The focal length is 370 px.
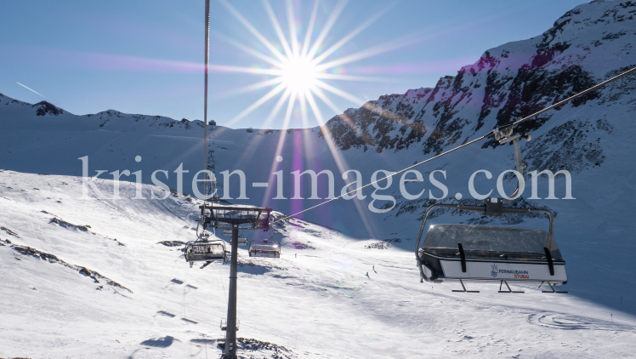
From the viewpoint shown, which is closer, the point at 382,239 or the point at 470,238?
the point at 470,238

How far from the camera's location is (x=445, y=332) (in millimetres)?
21614

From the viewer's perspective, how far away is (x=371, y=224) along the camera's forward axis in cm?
7846

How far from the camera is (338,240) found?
215 ft

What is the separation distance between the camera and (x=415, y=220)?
235ft

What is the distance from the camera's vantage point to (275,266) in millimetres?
35006

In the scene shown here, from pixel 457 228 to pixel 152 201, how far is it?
2164 inches

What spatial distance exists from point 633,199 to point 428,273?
5304cm

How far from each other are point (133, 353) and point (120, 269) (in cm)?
1693

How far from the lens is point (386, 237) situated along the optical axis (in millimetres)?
66479

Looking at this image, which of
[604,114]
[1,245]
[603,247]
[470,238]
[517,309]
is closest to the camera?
[470,238]

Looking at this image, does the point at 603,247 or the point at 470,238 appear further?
the point at 603,247

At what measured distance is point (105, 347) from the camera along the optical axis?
37.7 feet

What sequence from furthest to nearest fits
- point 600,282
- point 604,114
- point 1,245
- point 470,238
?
1. point 604,114
2. point 600,282
3. point 1,245
4. point 470,238

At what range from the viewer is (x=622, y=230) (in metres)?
40.4

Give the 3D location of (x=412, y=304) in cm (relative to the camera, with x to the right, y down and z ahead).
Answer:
(695, 910, 2660)

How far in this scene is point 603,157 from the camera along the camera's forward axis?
54.4 m

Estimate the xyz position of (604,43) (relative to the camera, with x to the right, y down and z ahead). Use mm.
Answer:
(61443, -28895, 78218)

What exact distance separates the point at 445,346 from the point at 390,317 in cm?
512

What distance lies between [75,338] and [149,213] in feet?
134

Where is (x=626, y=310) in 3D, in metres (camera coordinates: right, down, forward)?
(21.32, 9.03, 24.89)

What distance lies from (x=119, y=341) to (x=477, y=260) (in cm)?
1176

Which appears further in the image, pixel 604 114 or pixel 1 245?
pixel 604 114
